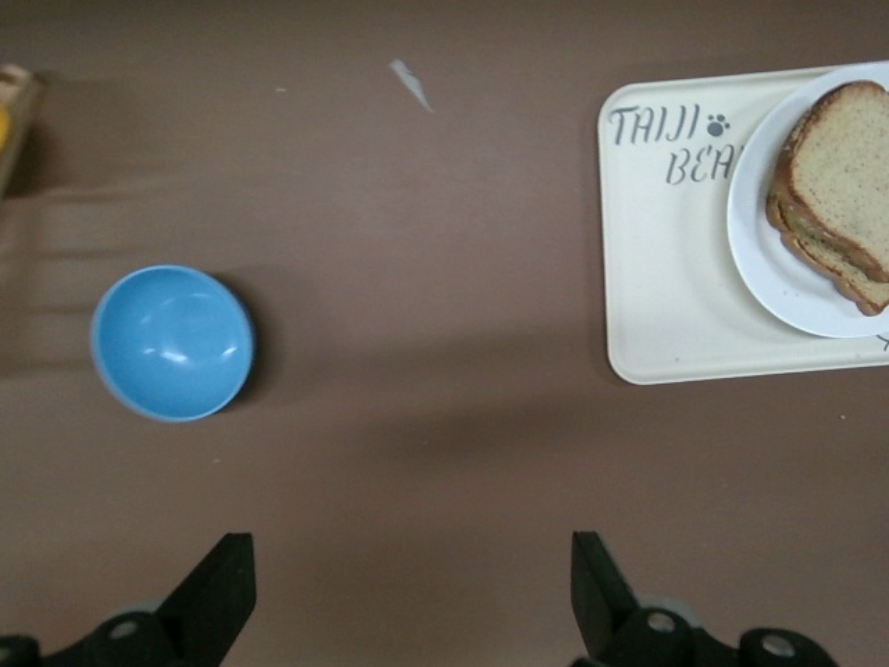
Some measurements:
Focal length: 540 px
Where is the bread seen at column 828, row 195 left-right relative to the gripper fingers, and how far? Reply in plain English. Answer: The side-to-side move that centers the gripper on the bread seen at column 828, row 195 is 0.307 metres to the right.
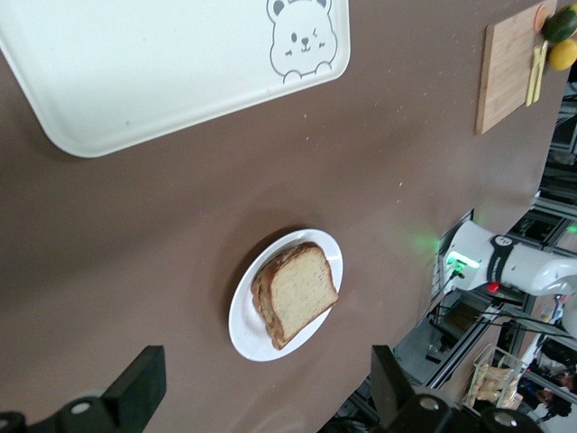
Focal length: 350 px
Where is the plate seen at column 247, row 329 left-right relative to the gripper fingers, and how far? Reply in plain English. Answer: The side-to-side move that centers the gripper on the plate seen at column 247, row 329 is 0.057 metres to the left.
